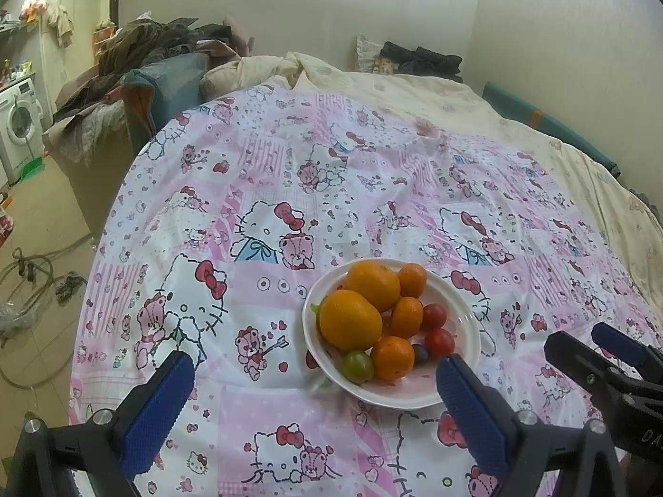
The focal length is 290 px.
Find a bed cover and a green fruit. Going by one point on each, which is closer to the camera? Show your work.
Bed cover: pixel (271, 184), depth ≈ 46.7 cm
Green fruit: pixel (355, 366), depth ≈ 25.0 cm
Compare the depths: 25.0 < 46.7
Closer to the camera: green fruit
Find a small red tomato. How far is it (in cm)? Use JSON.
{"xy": [440, 343], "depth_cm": 27.9}
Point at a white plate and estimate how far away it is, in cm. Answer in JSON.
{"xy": [413, 392], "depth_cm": 25.4}
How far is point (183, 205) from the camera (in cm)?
37.0
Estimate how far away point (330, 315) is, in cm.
27.1
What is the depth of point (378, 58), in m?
1.228
